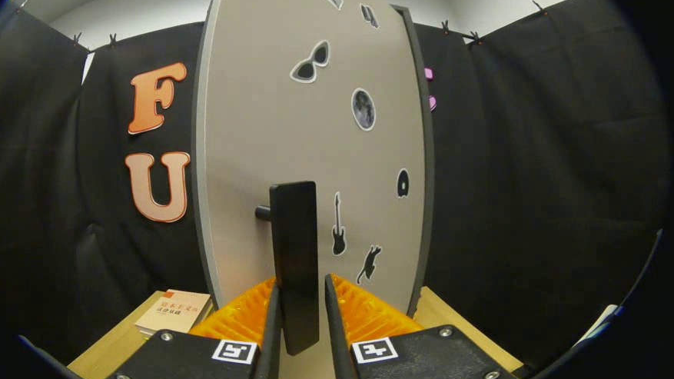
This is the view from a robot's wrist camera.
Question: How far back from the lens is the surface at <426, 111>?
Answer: 16.3 inches

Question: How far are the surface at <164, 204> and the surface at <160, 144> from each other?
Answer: 9.4 inches

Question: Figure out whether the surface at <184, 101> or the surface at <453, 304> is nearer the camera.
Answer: the surface at <184, 101>

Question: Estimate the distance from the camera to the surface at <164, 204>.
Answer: 27.8 inches

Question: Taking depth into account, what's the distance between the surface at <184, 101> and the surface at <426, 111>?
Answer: 29.1 inches

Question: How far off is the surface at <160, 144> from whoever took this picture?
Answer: 26.7 inches

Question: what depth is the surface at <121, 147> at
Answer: 25.7 inches

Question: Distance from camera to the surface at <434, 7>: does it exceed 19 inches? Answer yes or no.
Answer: yes

